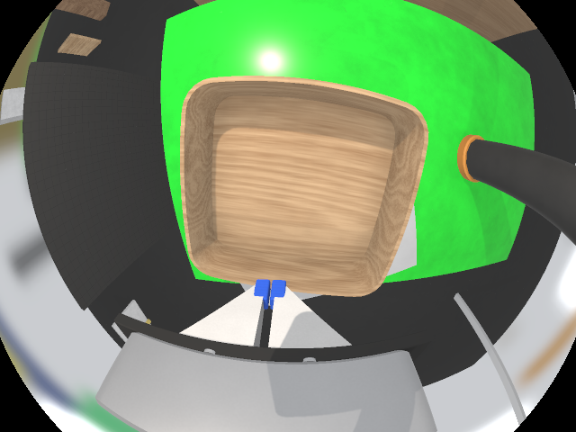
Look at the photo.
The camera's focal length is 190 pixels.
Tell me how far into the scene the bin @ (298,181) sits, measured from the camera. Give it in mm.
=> 292
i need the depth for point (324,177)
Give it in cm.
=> 28.6
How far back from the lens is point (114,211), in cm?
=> 39.5
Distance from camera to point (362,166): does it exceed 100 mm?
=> yes
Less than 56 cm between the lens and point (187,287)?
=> no
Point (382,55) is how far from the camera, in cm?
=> 20.3
